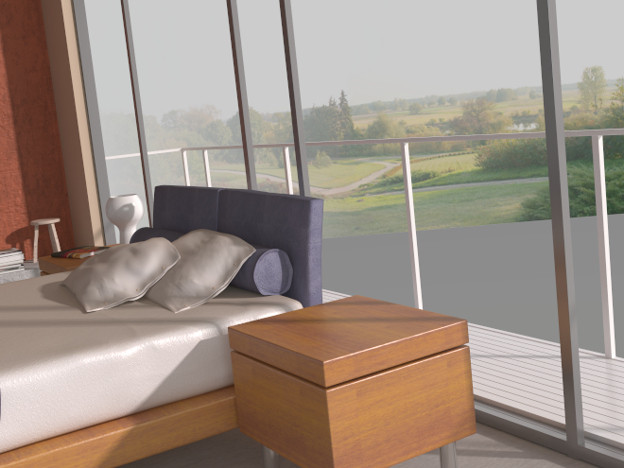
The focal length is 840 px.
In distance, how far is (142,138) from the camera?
607 cm

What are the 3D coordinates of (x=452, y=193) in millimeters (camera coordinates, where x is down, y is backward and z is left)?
(-1137, -23301, -3923)

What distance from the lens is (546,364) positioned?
3.70 m

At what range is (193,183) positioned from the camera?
24234 mm

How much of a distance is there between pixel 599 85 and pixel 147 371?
21.6 m

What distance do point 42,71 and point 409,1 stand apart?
17.0m

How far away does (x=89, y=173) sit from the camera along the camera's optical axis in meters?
6.89

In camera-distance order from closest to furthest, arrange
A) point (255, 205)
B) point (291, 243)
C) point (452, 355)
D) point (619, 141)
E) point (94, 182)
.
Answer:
point (452, 355)
point (291, 243)
point (255, 205)
point (94, 182)
point (619, 141)

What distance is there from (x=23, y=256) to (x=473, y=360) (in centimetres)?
419

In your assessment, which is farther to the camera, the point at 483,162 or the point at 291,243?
the point at 483,162

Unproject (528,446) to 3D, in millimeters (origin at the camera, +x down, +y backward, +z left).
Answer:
(774, -3052, -790)

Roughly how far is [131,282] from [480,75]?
66.8ft

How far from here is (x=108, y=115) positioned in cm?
2426

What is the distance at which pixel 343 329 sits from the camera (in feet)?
9.07

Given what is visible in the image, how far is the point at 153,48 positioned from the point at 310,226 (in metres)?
21.6

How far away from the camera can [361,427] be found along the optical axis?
2524mm

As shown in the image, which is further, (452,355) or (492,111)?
(492,111)

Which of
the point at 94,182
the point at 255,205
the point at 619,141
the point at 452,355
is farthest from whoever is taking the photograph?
the point at 619,141

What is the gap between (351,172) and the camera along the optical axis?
23.6 m

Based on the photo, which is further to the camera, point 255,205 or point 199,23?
point 199,23

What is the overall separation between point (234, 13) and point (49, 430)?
2559 millimetres

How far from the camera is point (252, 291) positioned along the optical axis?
3.44m

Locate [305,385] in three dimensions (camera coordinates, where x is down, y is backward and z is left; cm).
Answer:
(46, -254, 2)
